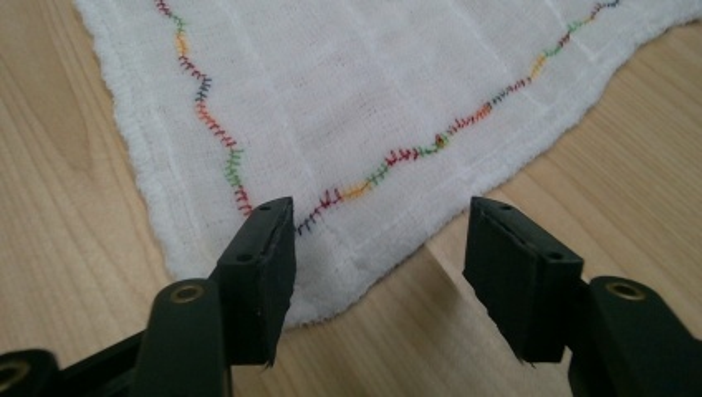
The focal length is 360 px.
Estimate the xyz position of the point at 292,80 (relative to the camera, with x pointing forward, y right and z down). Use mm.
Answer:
(141, -23, -46)

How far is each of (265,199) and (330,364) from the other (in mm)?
54

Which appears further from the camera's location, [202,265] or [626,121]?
[626,121]

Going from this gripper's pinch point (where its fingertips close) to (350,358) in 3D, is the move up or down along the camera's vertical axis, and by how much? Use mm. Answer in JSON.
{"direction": "down", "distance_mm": 39}

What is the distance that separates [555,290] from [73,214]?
0.130 meters

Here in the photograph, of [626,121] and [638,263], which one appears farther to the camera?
[626,121]

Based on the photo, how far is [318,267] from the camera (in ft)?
0.365

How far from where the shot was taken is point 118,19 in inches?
5.67

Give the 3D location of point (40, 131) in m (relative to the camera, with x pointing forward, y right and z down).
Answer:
(0.119, -0.103, -0.022)

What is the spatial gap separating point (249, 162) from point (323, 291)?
51 millimetres

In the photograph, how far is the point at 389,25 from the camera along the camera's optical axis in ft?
0.528

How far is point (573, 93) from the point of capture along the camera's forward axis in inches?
6.18

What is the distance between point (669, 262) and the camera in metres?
0.127

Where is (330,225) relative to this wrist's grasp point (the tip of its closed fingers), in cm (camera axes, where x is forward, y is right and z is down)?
(0.5, -1.5, 0.2)

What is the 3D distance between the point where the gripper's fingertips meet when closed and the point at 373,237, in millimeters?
8

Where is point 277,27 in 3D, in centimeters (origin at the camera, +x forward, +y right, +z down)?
(15.3, -3.1, -7.3)

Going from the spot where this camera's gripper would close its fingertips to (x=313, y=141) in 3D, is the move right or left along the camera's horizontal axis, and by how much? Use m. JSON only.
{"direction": "left", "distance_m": 0.022}

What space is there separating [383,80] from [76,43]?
0.119 metres

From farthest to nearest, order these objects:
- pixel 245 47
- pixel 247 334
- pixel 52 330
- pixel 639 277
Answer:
1. pixel 245 47
2. pixel 639 277
3. pixel 52 330
4. pixel 247 334

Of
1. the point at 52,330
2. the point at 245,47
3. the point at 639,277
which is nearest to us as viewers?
the point at 52,330

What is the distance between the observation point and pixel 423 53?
0.156m

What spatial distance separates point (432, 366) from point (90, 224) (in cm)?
11.0

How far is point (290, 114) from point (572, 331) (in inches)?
4.26

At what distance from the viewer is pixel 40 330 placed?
0.311 ft

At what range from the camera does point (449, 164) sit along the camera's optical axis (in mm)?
133

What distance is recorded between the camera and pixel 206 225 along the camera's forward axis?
0.368 feet

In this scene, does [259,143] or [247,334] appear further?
[259,143]
